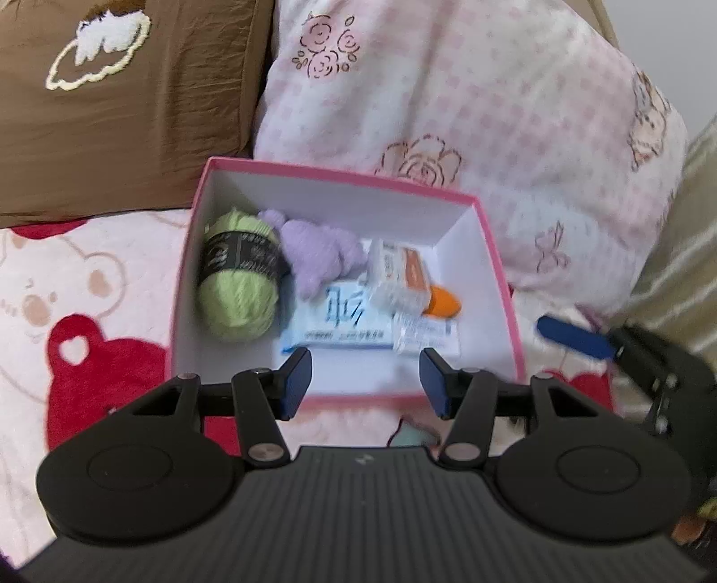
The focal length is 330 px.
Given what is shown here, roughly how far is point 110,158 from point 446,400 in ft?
1.205

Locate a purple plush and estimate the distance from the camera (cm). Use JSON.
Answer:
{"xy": [318, 256], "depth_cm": 31.4}

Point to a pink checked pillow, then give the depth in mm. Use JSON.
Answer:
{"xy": [493, 112], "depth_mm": 305}

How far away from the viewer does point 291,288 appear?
0.321 m

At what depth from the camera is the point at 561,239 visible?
379mm

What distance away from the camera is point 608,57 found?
0.248m

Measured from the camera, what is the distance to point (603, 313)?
45.8cm

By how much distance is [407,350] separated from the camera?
0.320m

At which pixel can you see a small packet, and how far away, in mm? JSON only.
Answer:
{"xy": [426, 334], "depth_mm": 333}

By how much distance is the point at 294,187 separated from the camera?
0.309 m

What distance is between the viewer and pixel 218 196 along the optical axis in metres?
0.304

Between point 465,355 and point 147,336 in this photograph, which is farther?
point 465,355

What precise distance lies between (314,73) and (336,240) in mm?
174

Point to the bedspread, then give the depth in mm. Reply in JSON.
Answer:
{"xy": [81, 350], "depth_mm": 237}

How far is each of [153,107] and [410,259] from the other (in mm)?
311

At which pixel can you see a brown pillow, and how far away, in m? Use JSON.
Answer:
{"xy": [112, 112], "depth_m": 0.237}

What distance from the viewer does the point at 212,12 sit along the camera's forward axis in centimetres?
22.1

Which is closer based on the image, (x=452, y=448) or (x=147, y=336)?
(x=452, y=448)

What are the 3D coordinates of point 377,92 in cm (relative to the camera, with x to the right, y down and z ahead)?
(1.6, -18.0, 29.2)

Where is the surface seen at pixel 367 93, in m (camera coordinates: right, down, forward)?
(0.006, -0.178, 0.292)

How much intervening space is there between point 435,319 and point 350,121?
223 millimetres

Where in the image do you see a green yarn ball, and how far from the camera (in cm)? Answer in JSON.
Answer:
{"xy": [238, 287], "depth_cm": 25.3}

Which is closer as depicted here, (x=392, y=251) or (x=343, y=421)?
(x=343, y=421)
